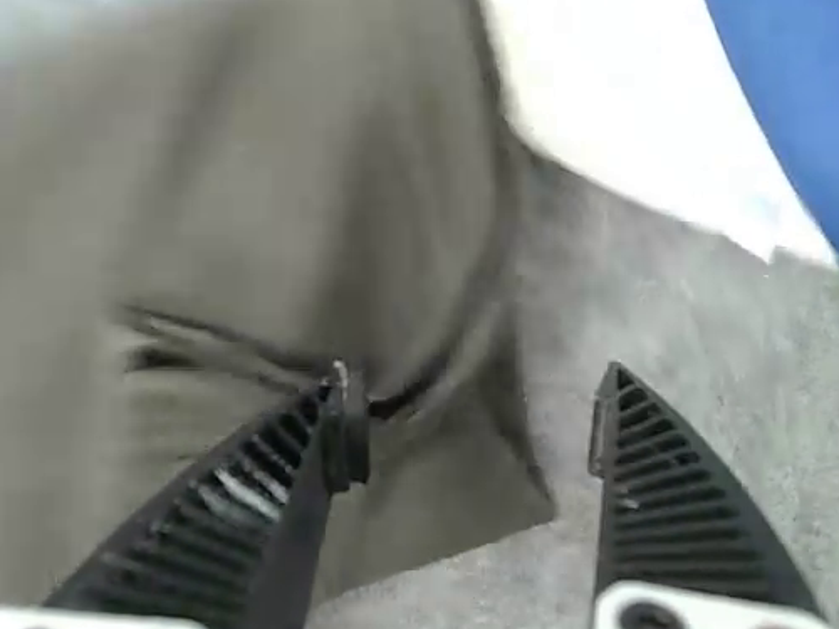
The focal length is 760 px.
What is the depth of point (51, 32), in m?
0.17
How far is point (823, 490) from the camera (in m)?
0.20
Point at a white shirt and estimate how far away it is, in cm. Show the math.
Pixel: (604, 59)
Endpoints: (519, 131), (717, 36)
Span in the image = √((717 - 519)² + (131 - 36)²) = 220 px
Physical span ≈ 4.8 cm
Depth = focal length · physical span / span in the image = 760 · 4.8 / 220 = 16.6 cm
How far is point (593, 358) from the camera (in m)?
0.19
